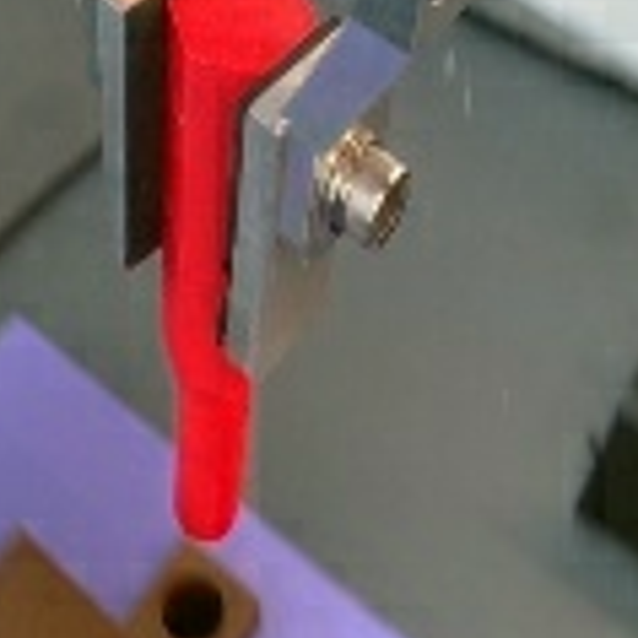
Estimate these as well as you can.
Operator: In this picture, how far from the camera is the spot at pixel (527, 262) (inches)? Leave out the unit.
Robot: 17.7
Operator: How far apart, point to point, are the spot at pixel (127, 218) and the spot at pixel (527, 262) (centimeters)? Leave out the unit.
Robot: 33.2
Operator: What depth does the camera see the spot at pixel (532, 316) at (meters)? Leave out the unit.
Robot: 0.428
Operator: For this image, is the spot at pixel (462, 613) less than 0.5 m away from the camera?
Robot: Yep.
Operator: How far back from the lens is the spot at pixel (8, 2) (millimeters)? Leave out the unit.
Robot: 418
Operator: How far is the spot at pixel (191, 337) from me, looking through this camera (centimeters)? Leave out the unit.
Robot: 15.0
